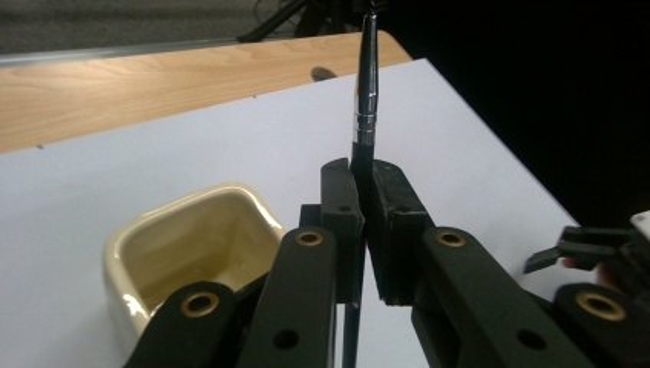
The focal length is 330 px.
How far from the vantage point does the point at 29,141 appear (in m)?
0.271

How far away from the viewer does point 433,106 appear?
548mm

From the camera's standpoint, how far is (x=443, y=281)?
0.064 meters

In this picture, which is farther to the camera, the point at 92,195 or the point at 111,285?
the point at 92,195

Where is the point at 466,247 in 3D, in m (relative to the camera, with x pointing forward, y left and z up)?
(0.071, -0.030, -0.014)

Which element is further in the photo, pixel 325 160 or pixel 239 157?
pixel 325 160

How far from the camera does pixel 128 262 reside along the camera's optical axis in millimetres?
158

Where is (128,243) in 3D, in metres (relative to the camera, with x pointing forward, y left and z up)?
(0.149, 0.089, -0.026)

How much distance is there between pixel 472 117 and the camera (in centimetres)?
59.1

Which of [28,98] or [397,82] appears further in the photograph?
[397,82]

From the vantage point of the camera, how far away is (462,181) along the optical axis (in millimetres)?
476

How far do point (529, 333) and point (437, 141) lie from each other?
18.89 inches

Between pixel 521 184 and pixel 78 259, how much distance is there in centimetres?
58.8

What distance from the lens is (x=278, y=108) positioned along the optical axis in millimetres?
389

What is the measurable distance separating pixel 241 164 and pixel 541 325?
0.991 feet

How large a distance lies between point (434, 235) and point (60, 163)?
292 mm

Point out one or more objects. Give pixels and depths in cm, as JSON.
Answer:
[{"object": "slim dark pen", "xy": [365, 98], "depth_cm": 10.1}]

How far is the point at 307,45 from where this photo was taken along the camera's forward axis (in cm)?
52.9
